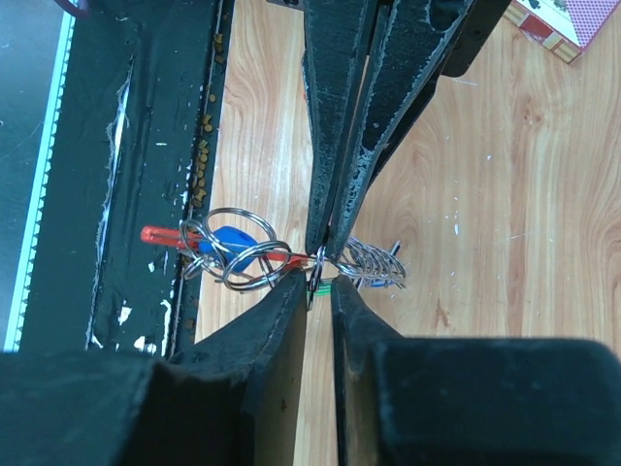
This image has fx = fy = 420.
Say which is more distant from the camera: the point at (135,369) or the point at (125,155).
As for the point at (135,369) and the point at (125,155), the farther away is the point at (125,155).
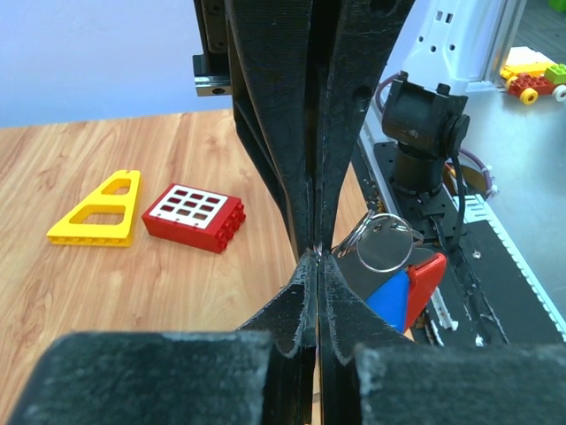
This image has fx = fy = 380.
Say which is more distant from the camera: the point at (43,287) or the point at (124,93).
As for the point at (43,287) and the point at (124,93), the farther away is the point at (124,93).
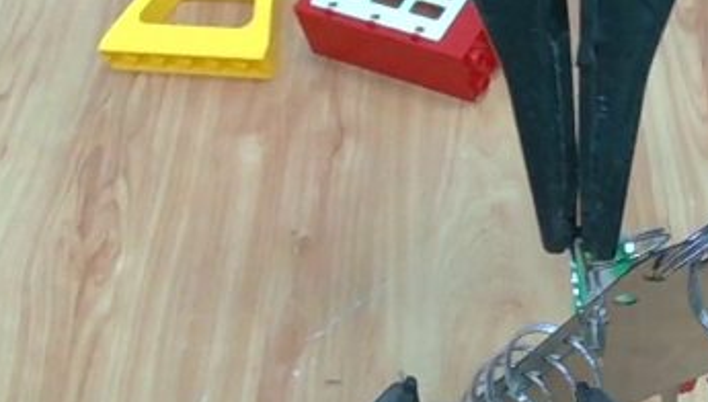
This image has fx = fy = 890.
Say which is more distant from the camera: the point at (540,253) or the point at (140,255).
As for the point at (540,253) and the point at (140,255), the farther away is the point at (140,255).
